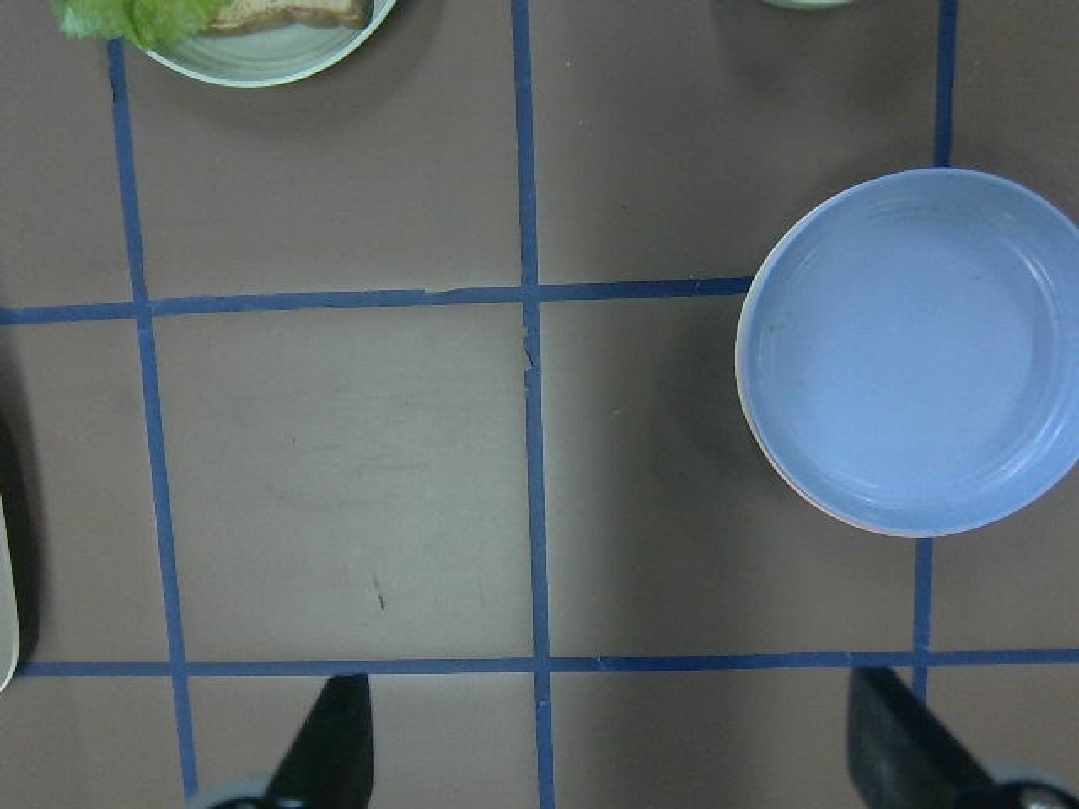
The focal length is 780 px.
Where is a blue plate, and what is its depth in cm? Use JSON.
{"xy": [907, 353], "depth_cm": 46.5}
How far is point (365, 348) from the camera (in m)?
0.485
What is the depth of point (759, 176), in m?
0.459
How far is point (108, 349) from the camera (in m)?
0.493
